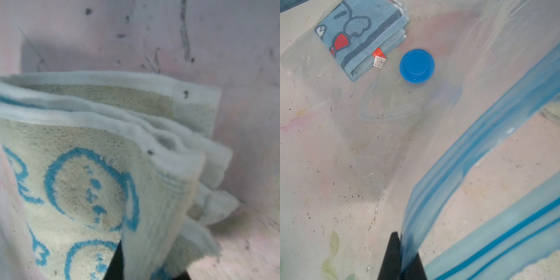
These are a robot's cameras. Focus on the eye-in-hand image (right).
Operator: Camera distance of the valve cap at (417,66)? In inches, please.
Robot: 10.3
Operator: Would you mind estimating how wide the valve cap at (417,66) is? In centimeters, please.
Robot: 5.2
